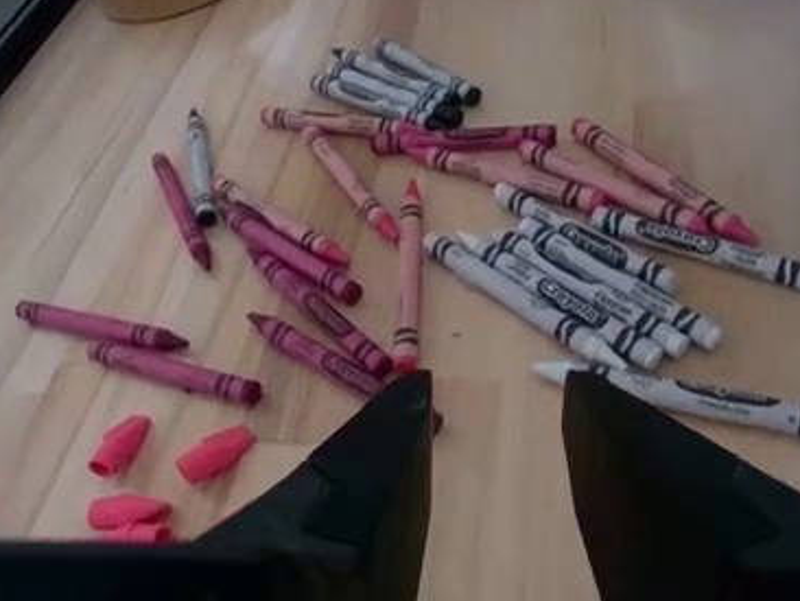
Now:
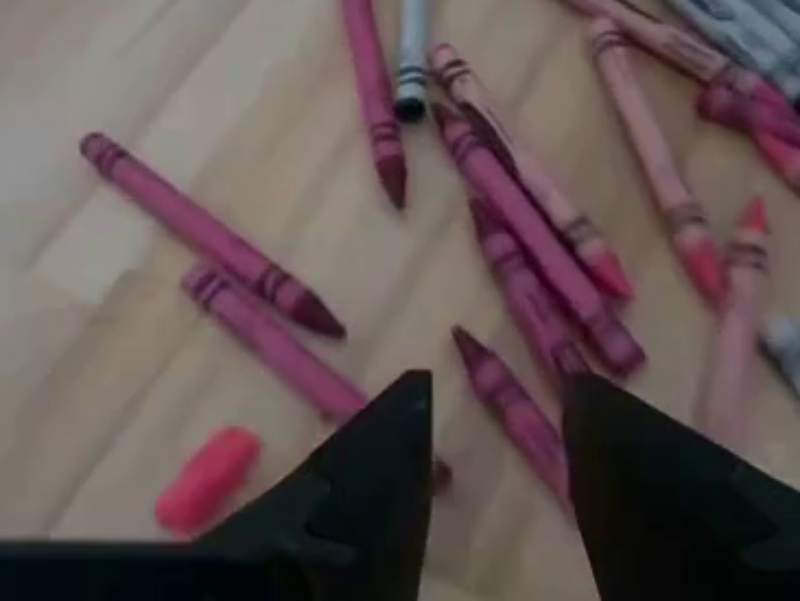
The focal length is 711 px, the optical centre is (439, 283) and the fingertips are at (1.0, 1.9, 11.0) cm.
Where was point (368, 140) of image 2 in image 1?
[185, 242]
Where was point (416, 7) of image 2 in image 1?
[200, 164]
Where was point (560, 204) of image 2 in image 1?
[297, 228]
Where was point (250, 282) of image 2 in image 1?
[127, 339]
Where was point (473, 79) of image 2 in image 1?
[237, 187]
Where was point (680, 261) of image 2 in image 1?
[374, 230]
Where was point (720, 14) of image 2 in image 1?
[374, 97]
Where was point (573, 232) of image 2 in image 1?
[306, 240]
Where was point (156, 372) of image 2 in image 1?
[84, 409]
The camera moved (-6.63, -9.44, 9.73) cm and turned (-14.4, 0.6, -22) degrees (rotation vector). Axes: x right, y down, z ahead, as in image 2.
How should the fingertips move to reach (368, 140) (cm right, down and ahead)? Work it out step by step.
Match in image 1: (185, 242)
Lens distortion: small
With the camera's turn undone = (185, 242) rotated by (14.4, -0.6, 22) degrees = (232, -43)
Shift in y = -43 − 140 = -183 px
Pixels from centre = -43 − 283 = -326 px
Depth = (focal length × move down − pixels from centre × move ahead) ÷ shift = (711 × (-9.44) − (-326) × 9.73) ÷ (-183) = (-6711.84 − (-3171.98)) ÷ (-183) = -3539.86 ÷ (-183) = 19.3 cm
Right of the camera = (x − centre x) × depth ÷ focal length = (368 − 439) × 19.3 ÷ 711 = -1.9 cm
Down from the camera = (y − centre y) × depth ÷ focal length = (140 − 283) × 19.3 ÷ 711 = -3.9 cm
Offset = (right, down, depth) − fingertips = (-1.9, -3.9, 19.3) − (1.0, 1.9, 11.0) = (-2.9, -5.8, 8.3) cm
Is that point where the fingertips would close? no
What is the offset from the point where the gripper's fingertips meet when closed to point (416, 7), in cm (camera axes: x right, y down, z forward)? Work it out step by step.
Match in image 1: (200, 164)
Lens distortion: small
With the camera's turn undone = (200, 164) rotated by (14.4, -0.6, 22) degrees = (273, -123)
Shift in x = 273 − 416 = -143 px
Pixels from centre = 273 − 439 = -166 px
Depth = (focal length × move right − pixels from centre × move ahead) ÷ shift = (711 × (-6.63) − (-166) × 9.73) ÷ (-143) = (-4713.93 − (-1615.18)) ÷ (-143) = -3098.75 ÷ (-143) = 21.7 cm
Right of the camera = (x − centre x) × depth ÷ focal length = (416 − 439) × 21.7 ÷ 711 = -0.7 cm
Down from the camera = (y − centre y) × depth ÷ focal length = (7 − 283) × 21.7 ÷ 711 = -8.4 cm
Offset = (right, down, depth) − fingertips = (-0.7, -8.4, 21.7) − (1.0, 1.9, 11.0) = (-1.7, -10.3, 10.7) cm
Is that point where the fingertips would close? no
